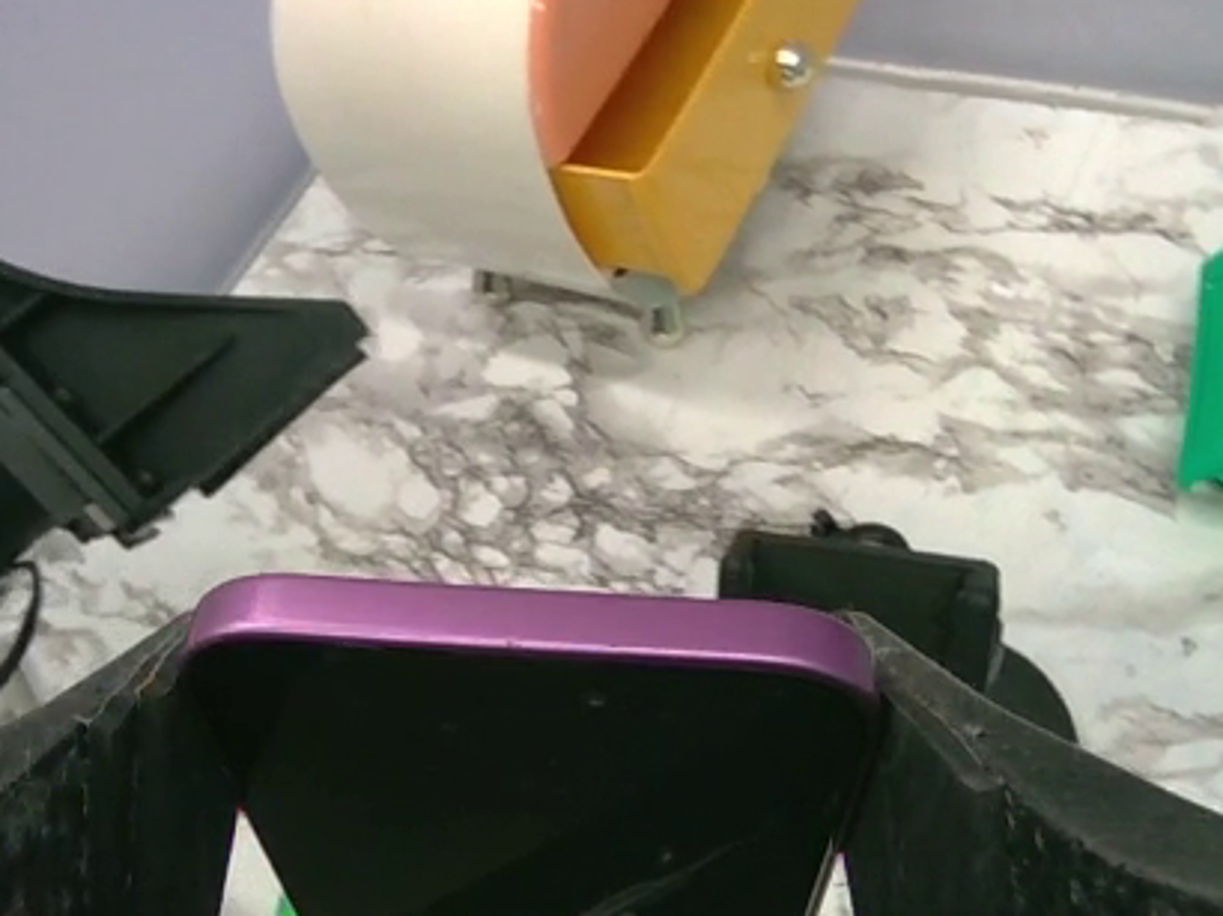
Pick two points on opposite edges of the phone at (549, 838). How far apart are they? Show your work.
Actual size ≈ 6.9 cm
Endpoints: (253, 823), (834, 854)
Apparent size = √((834 − 253)² + (854 − 823)²) = 582 px
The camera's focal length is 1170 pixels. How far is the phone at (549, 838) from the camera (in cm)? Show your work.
Distance from the camera = focal length × actual size ÷ apparent size = 1170 × 6.9 ÷ 582 = 13.9 cm
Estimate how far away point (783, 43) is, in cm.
55.0
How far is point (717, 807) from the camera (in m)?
0.131
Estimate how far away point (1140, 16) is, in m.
0.605
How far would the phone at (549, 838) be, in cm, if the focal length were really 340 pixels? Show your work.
Distance from the camera = focal length × actual size ÷ apparent size = 340 × 6.9 ÷ 582 = 4.0 cm
